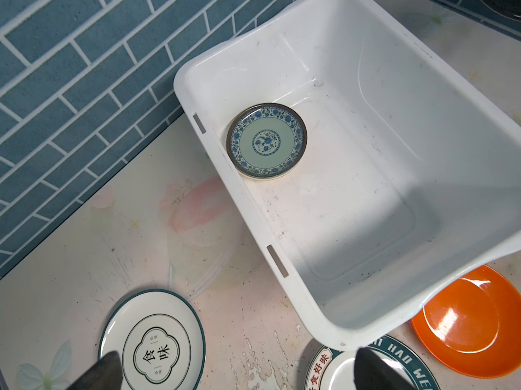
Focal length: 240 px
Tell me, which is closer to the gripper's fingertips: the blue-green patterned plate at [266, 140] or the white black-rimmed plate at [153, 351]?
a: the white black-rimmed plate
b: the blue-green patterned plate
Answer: a
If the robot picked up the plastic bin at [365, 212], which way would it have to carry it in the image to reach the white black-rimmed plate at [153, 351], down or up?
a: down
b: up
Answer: a
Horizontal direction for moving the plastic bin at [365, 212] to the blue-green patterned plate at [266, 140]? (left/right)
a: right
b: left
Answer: b
